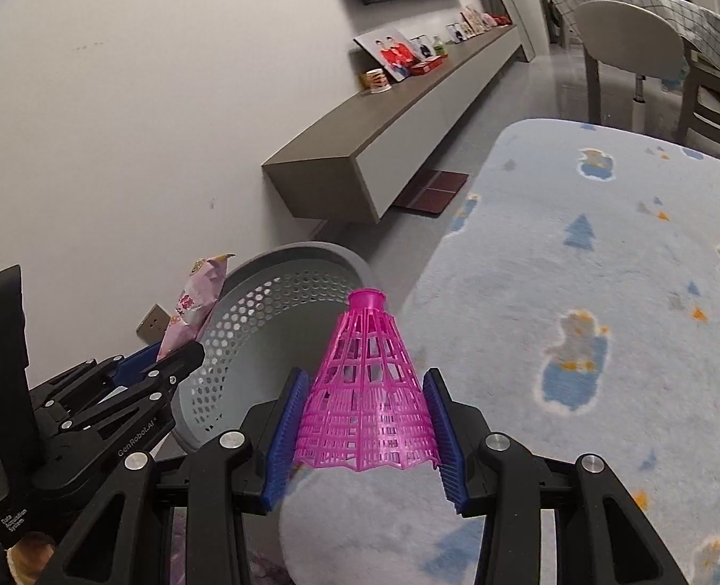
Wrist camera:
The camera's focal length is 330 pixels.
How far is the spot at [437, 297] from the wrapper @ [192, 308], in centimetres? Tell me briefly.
About 20.1 centimetres apart.

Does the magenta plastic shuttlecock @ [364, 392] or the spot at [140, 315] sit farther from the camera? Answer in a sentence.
The spot at [140, 315] is further.

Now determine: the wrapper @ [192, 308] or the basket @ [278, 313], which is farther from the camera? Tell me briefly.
Probably the basket.

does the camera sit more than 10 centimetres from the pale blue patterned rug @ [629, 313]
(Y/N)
Y.

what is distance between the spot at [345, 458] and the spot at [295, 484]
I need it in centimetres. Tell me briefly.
Somewhere around 16.9 centimetres.

